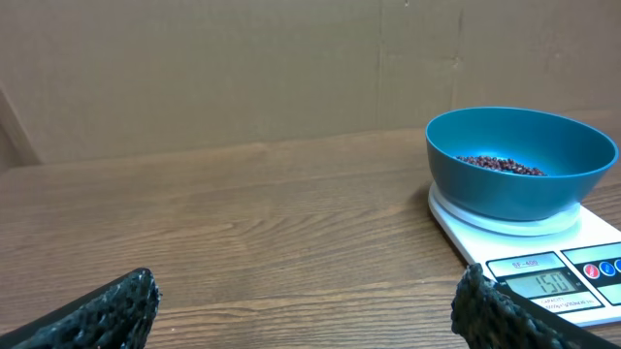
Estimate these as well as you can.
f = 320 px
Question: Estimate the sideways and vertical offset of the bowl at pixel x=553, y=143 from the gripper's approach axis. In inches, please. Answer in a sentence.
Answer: To center the bowl at pixel x=553, y=143 on the tool axis, the gripper moves 10.9 in right and 2.0 in down.

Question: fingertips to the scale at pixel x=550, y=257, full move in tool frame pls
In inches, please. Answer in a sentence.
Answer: The TCP reaches the scale at pixel x=550, y=257 after a tool-frame translation of 8.6 in right, 4.7 in down and 6.0 in forward.

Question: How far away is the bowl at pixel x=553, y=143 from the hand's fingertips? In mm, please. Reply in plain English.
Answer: Straight-line range from the fingertips to the bowl at pixel x=553, y=143: 386 mm.

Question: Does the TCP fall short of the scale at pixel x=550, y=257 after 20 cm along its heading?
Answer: no

